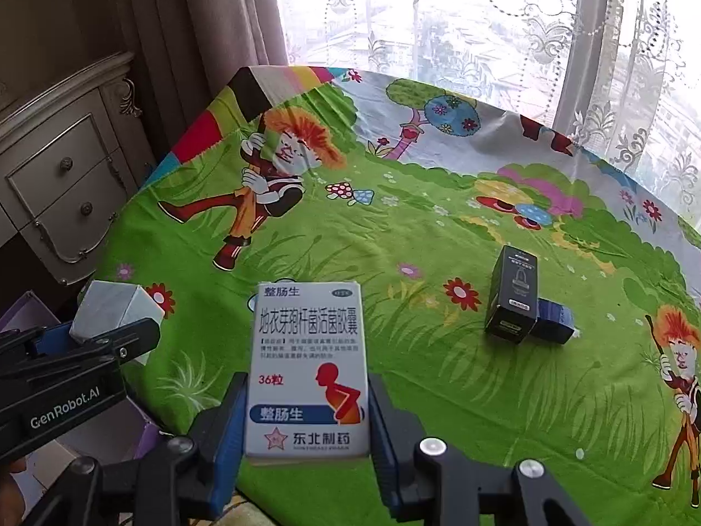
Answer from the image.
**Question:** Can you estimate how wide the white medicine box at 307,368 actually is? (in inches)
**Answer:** 1.5 in.

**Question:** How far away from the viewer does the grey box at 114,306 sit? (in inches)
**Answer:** 6.8 in.

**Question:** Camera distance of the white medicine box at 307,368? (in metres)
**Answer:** 0.110 m.

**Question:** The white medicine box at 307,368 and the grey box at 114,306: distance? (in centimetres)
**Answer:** 12.8 cm.

